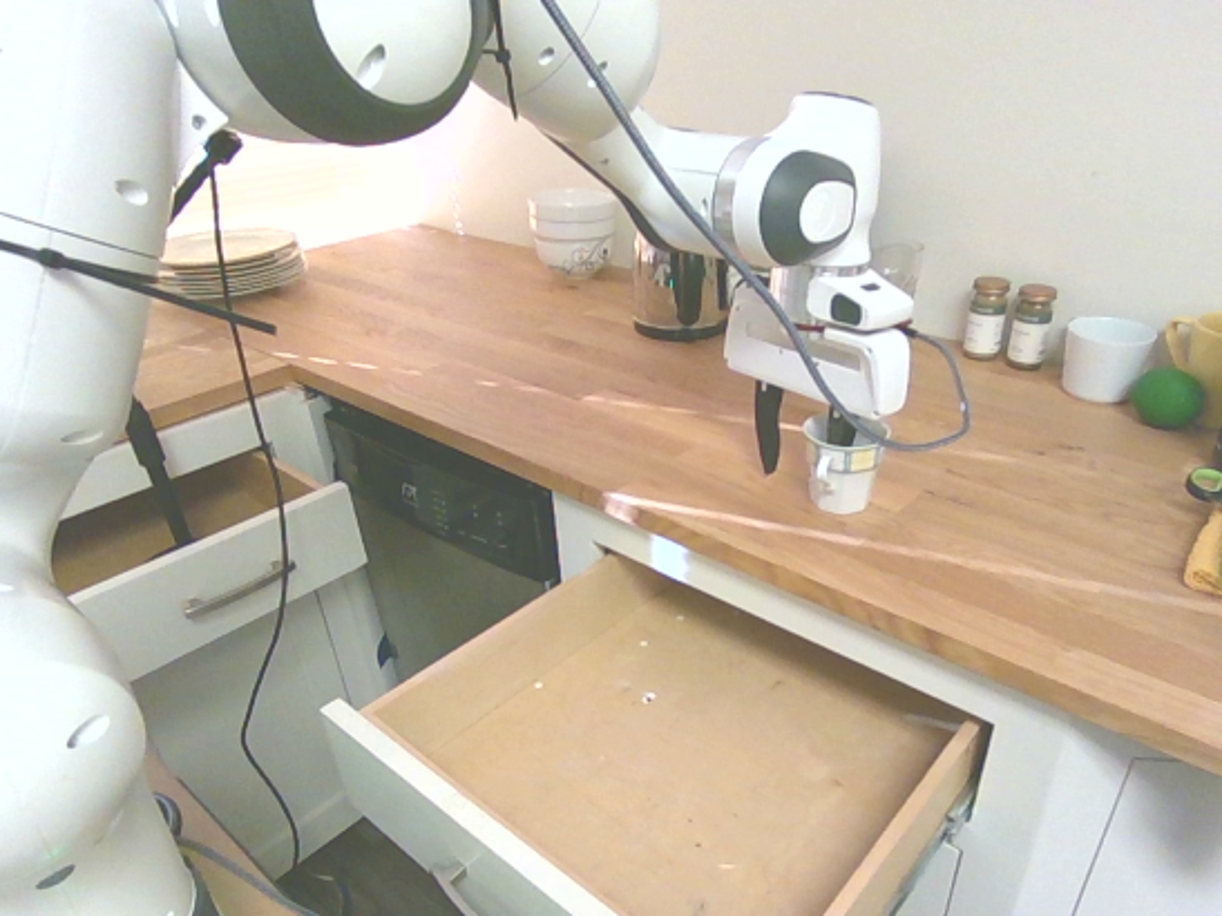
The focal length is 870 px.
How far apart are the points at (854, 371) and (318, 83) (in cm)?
52.3
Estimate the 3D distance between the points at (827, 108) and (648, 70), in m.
0.23
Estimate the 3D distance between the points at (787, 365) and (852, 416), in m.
0.08
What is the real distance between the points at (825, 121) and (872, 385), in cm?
21.3
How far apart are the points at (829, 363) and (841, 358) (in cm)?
1.2
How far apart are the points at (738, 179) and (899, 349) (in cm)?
20.2
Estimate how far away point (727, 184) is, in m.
0.66
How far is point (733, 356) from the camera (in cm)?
87.1
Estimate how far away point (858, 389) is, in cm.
76.6
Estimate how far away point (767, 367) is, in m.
0.84
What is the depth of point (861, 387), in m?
0.76
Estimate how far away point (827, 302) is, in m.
0.74
